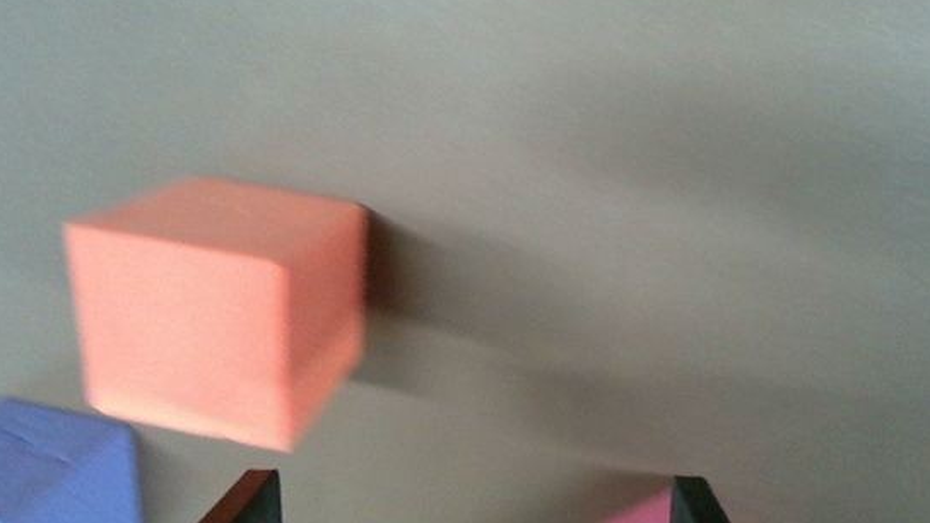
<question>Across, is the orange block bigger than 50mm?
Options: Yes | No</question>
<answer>Yes</answer>
